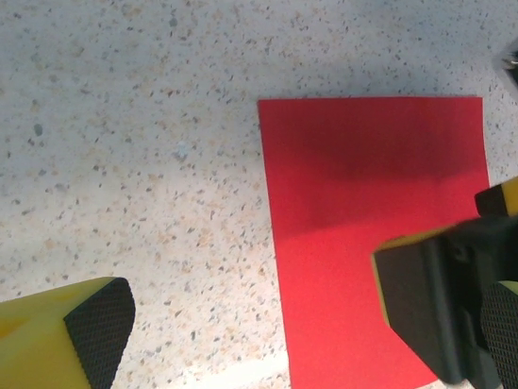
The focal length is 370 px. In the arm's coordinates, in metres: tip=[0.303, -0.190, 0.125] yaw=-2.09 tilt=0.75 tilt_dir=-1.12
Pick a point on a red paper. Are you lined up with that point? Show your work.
Red paper: at (365, 171)
Going straight down, the gripper lands at: (208, 249)
Gap right in the picture ≈ 0.101 m
Gap up in the picture ≈ 0.046 m
Picture right, in the arm's axes = (cos(yaw), sin(yaw)) = (cos(-2.09), sin(-2.09)) = (-0.496, -0.868)
Picture up, in the arm's axes = (-sin(yaw), cos(yaw)) = (0.868, -0.496)
Move = gap right · picture right + gap up · picture up = 0.101 · (-0.496, -0.868) + 0.046 · (0.868, -0.496) = (-0.010, -0.110) m
New position = tip + move = (0.303, -0.190) + (-0.010, -0.110) = (0.293, -0.300) m
Distance to move = √((-0.010)² + (-0.110)²) = 0.110 m
Lined up (within 0.02 m)? 0.110 ≥ 0.02, so no
